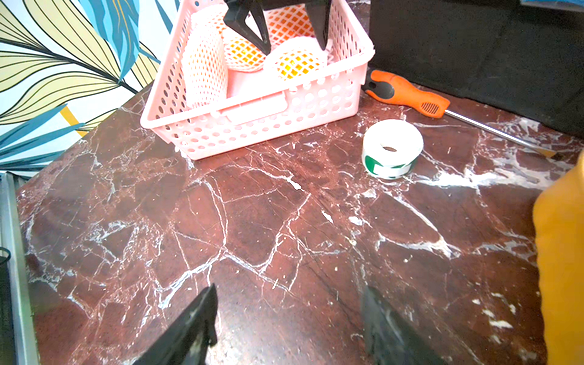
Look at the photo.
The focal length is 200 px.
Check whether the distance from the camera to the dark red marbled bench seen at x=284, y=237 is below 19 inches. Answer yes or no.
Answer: Yes.
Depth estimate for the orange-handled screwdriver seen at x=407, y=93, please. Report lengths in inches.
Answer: 9.3
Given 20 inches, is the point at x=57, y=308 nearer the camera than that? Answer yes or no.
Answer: Yes.
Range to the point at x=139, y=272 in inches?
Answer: 9.2
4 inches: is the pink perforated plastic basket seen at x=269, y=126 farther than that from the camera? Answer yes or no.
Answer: Yes.
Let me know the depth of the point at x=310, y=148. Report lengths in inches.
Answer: 10.3
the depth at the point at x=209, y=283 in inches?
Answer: 8.3
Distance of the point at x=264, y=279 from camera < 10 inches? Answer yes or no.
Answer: Yes.
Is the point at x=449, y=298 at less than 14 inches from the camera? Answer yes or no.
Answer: Yes.
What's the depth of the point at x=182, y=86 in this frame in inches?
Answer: 12.2
